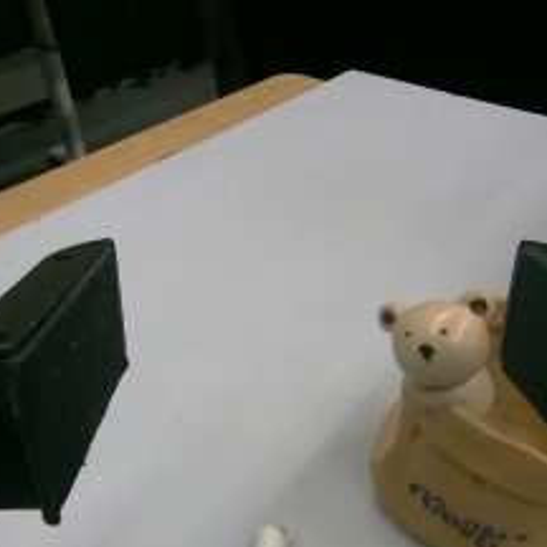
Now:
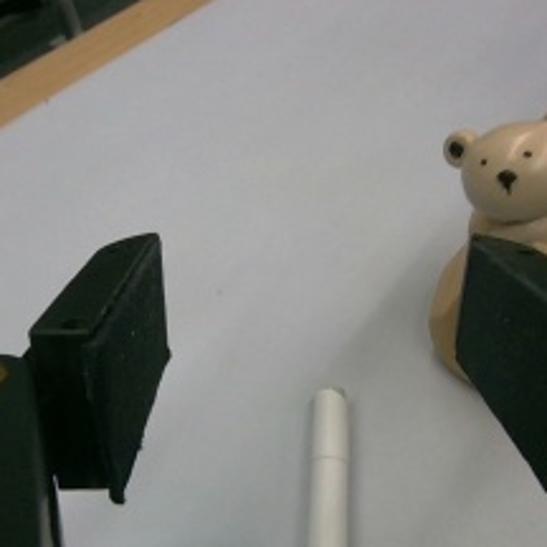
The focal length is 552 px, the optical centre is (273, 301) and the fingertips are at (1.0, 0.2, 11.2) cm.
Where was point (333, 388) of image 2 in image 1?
[274, 526]
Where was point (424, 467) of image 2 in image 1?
out of view
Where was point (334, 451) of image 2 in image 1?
out of view
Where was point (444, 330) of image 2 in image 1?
[384, 475]
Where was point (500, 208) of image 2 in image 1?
[424, 375]
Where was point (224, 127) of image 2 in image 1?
[197, 260]
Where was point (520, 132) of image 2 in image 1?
[440, 311]
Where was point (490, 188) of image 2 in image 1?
[414, 357]
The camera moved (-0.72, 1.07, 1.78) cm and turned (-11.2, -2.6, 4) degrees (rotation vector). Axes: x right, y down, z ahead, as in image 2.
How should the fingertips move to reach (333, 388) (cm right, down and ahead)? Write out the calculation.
Match in image 1: (274, 526)
Lens distortion: small
With the camera's turn undone = (274, 526) rotated by (11.2, 2.6, -4) degrees = (310, 407)
Parallax in x = 310 - 333 = -23 px
Pixels from centre = 310 - 273 = 37 px
Depth = (focal length * move right - pixels from centre * move ahead) / parallax = (552 * (-0.72) - 37 * 1.78) / (-23) = (-397.44 - 65.86) / (-23) = -463.3 / (-23) = 20.1 cm
Right of the camera = (x - centre x) * depth / focal length = (333 - 273) * 20.1 / 552 = 2.2 cm
Down from the camera = (y - centre y) * depth / focal length = (388 - 301) * 20.1 / 552 = 3.2 cm
Offset = (right, down, depth) - fingertips = (2.2, 3.2, 20.1) - (1.0, 0.2, 11.2) = (1.2, 3.0, 8.9) cm
Would the fingertips close on that exact spot? no
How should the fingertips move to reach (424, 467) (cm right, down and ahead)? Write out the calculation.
Match in image 1: out of view, so can't triangulate
Depth by eye ≈ 19.0 cm
Right of the camera = (x - centre x) * depth / focal length = (424 - 273) * 19.0 / 552 = 5.2 cm
Down from the camera = (y - centre y) * depth / focal length = (467 - 301) * 19.0 / 552 = 5.7 cm
Offset = (right, down, depth) - fingertips = (5.2, 5.7, 19.0) - (1.0, 0.2, 11.2) = (4.2, 5.5, 7.8) cm
Would the fingertips close on that exact spot? no
